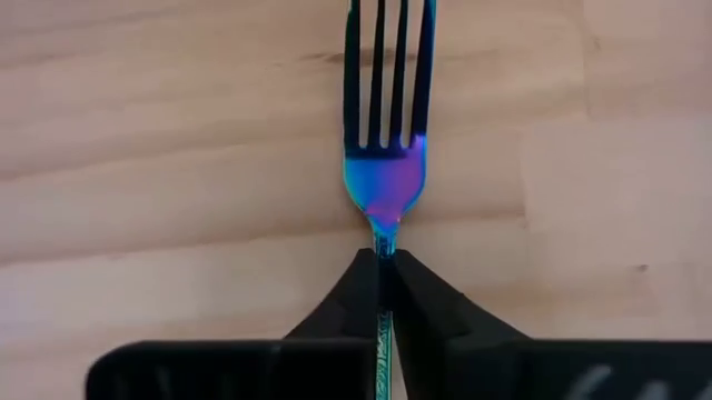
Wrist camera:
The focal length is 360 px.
range to the iridescent fork near (385, 180): 9.9 cm
d(the point at (195, 65), the iridescent fork near (385, 180)): 6.4 cm
the point at (665, 150) ↔ the point at (397, 251) distance: 8.3 cm
the point at (248, 127) distance to camera: 10.5 cm
the point at (472, 56) z distance from camera: 10.2 cm
3D distance between the point at (100, 35) and the point at (654, 293): 18.0 cm
